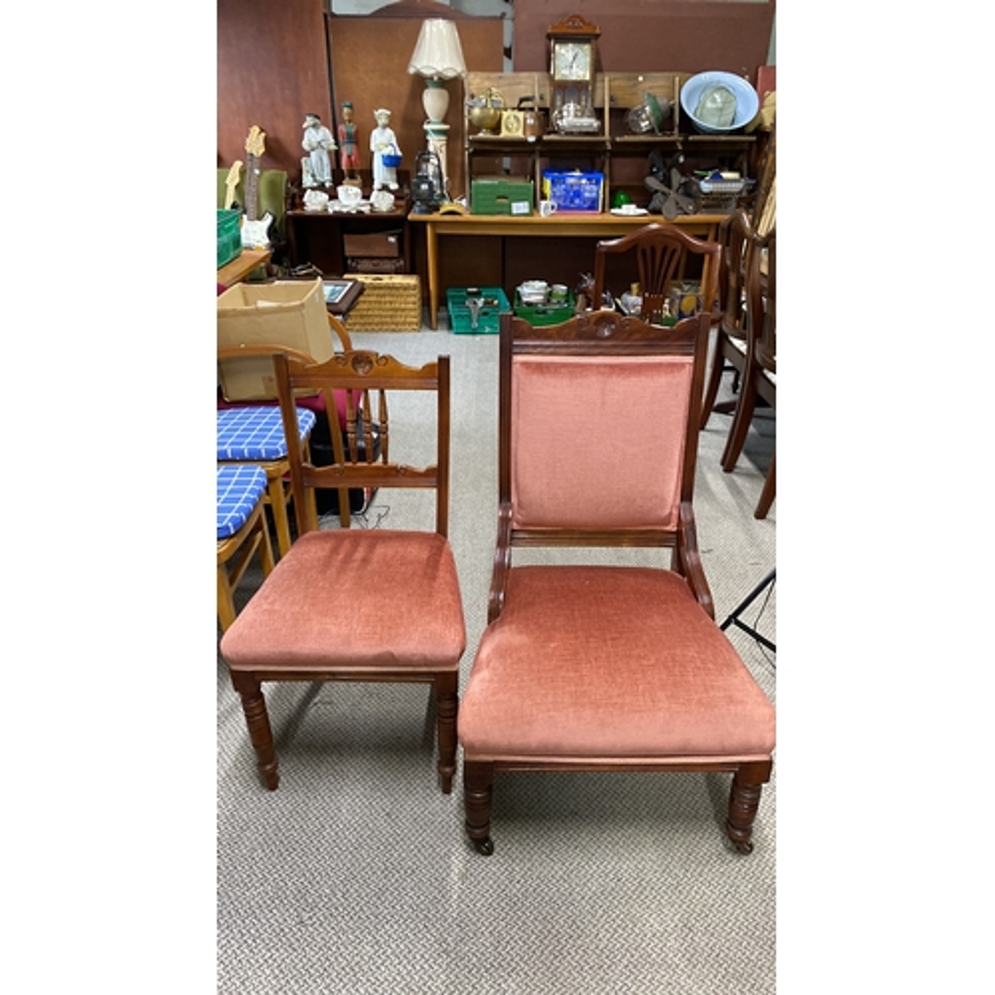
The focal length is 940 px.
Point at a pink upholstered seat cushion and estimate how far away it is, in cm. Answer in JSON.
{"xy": [609, 671], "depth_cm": 184.1}
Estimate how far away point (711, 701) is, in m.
1.81
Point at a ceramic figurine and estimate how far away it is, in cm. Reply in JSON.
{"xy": [349, 146], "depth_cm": 407.6}
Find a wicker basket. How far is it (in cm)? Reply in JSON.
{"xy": [387, 305], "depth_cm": 410.8}
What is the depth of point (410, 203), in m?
4.14
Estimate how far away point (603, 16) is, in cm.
395.6
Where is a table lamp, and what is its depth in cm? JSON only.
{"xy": [436, 72], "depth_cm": 386.7}
